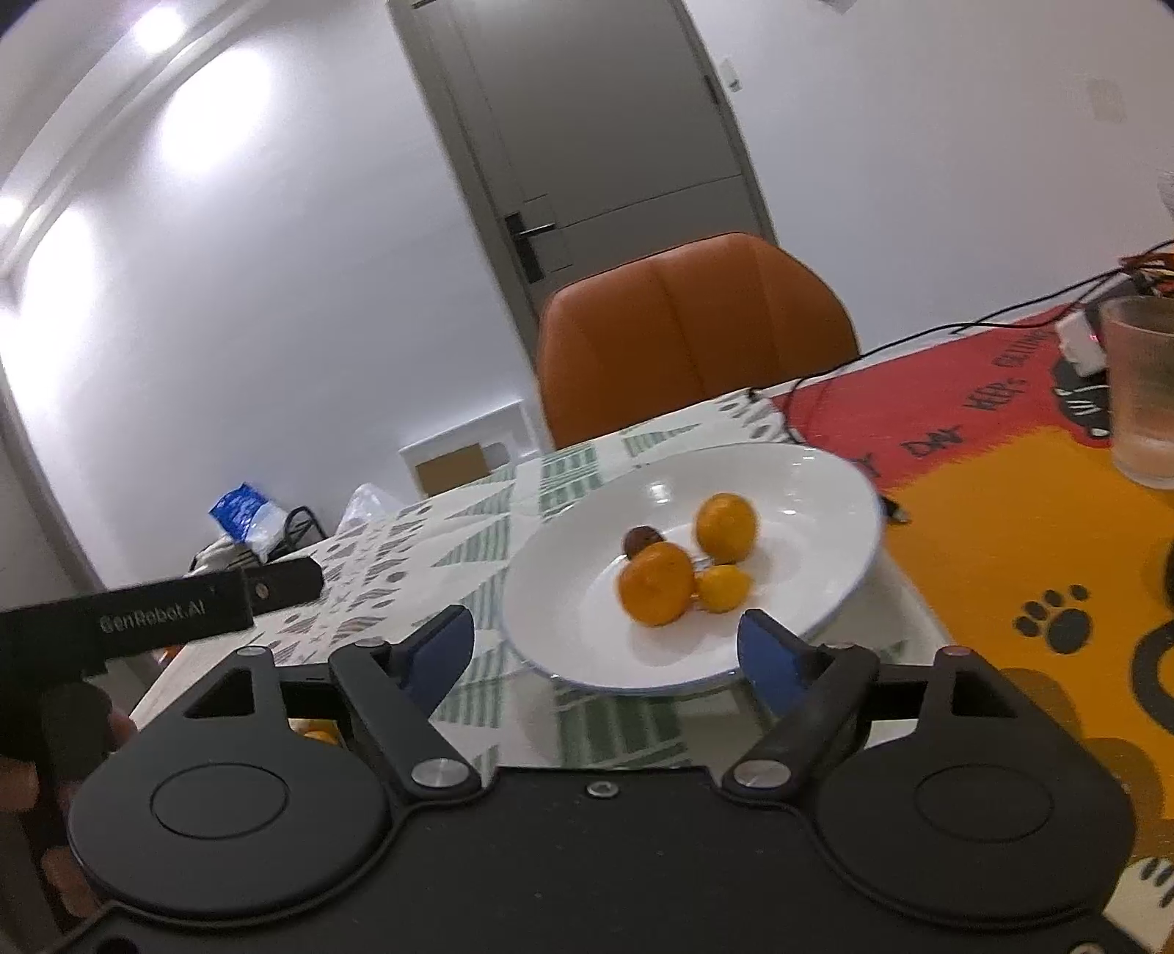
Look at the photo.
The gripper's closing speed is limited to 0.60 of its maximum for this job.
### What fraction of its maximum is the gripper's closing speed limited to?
The closing speed is limited to 0.60 of its maximum.

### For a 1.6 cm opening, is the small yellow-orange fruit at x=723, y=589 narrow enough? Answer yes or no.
No

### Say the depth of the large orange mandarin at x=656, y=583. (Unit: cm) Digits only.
26.2

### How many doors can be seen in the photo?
There is one door.

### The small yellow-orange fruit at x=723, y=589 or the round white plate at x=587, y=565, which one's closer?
small yellow-orange fruit

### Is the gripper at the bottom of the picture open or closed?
It is open.

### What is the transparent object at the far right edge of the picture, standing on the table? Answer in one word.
Cup

